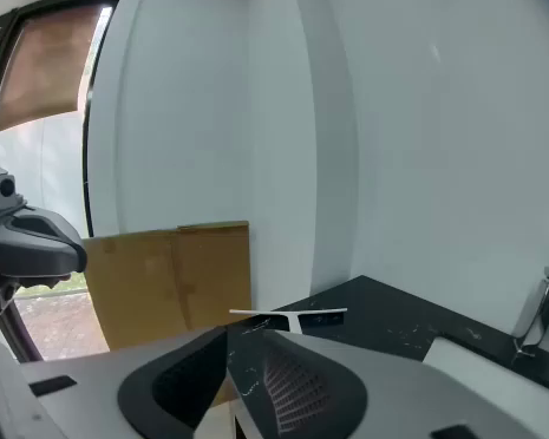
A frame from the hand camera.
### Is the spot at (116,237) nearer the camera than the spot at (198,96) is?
yes

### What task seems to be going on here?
Possibly wiping down a counter

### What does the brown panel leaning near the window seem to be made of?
It seems to be made of cardboard.

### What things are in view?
There is a black countertop with light veins, a white T-shaped tool, a brown panel, pale walls, a window with a shade, and parts of a grey and black gripper.

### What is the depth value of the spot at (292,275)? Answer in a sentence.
From where the picture was taken, the spot at (292,275) is about 54.5cm away.

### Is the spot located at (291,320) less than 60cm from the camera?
yes

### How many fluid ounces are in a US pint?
16 fluid ounces

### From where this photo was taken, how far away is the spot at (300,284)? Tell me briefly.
The scene depth at the spot at (300,284) is 51.4cm.

